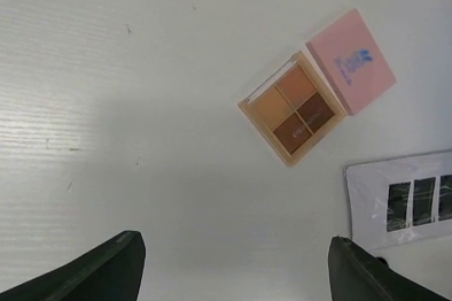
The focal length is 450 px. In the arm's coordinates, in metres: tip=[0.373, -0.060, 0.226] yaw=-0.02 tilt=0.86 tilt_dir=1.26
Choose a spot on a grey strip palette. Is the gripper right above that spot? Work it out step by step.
Grey strip palette: pixel (423, 197)
Going straight down, the gripper lands at: (156, 196)
Offset right in the image ≈ 0.249 m
Offset up in the image ≈ -0.004 m
Image right, in the arm's axes = (cos(yaw), sin(yaw)) = (cos(-0.02), sin(-0.02)) = (1.000, -0.020)
Image up, in the arm's axes = (-sin(yaw), cos(yaw)) = (0.020, 1.000)
Move = offset right × image right + offset up × image up = 0.249 × (1.000, -0.020) + (-0.004) × (0.020, 1.000) = (0.249, -0.009) m
Goal = tip + move = (0.373, -0.060) + (0.249, -0.009) = (0.622, -0.069) m
Length of the move = √(0.249² + (-0.009)²) = 0.249 m
Lined up (within 0.02 m)? 0.249 ≥ 0.02, so no
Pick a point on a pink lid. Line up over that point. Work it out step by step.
Pink lid: pixel (352, 60)
Going straight down, the gripper lands at: (156, 196)
Offset right in the image ≈ 0.163 m
Offset up in the image ≈ 0.113 m
Image right, in the arm's axes = (cos(yaw), sin(yaw)) = (cos(-0.02), sin(-0.02)) = (1.000, -0.020)
Image up, in the arm's axes = (-sin(yaw), cos(yaw)) = (0.020, 1.000)
Move = offset right × image right + offset up × image up = 0.163 × (1.000, -0.020) + 0.113 × (0.020, 1.000) = (0.165, 0.110) m
Goal = tip + move = (0.373, -0.060) + (0.165, 0.110) = (0.538, 0.050) m
Length of the move = √(0.165² + 0.110²) = 0.198 m
Lined up before moving (within 0.02 m)? 0.198 ≥ 0.02, so no
